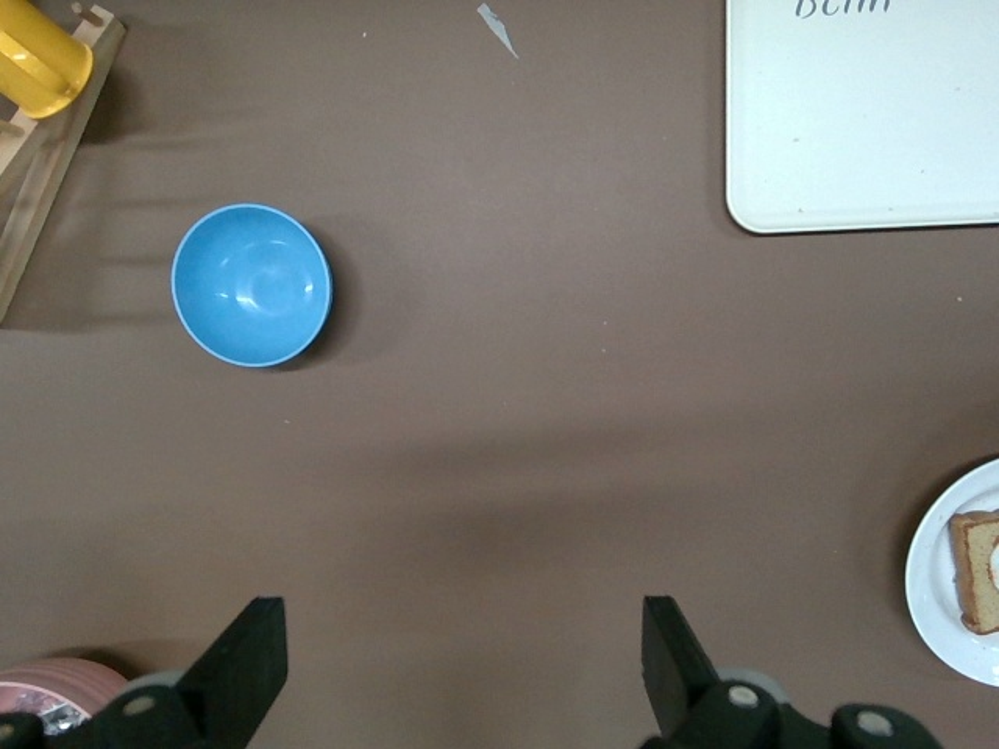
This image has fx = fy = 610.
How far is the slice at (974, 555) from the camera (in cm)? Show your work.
Physical size ~ 11.3 cm
Opposite edges: (974, 512), (974, 632)
Apparent size = 632 - 512 = 120 px
Depth = focal length * physical size / apparent size = 610 * 11.3 / 120 = 57.4 cm
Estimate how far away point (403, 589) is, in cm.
58.1
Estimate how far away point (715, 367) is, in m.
0.55
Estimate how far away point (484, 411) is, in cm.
55.8
